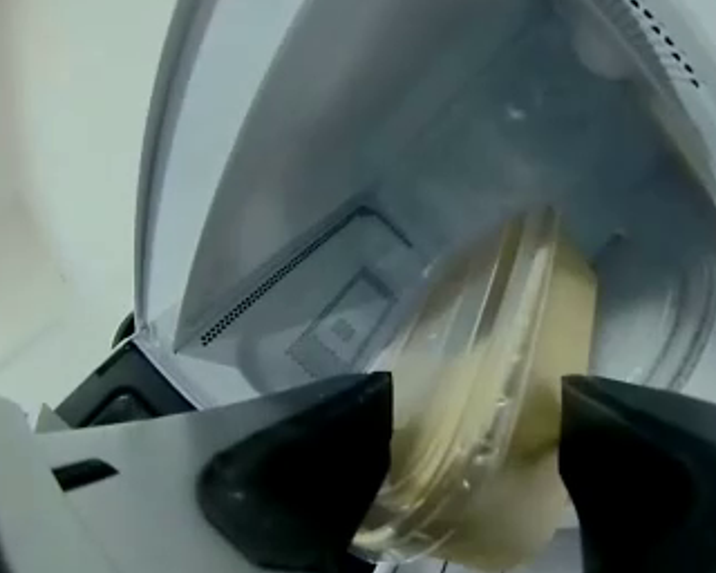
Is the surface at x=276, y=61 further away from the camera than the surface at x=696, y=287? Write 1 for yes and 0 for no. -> 0
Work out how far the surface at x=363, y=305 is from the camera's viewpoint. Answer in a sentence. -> The surface at x=363, y=305 appears at a camera distance of 36.7 cm.
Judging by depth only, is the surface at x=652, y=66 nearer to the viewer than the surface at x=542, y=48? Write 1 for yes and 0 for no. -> 1
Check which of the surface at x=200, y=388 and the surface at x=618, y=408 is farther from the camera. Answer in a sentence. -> Of the surface at x=200, y=388 and the surface at x=618, y=408, the more remote from the camera is the surface at x=200, y=388.
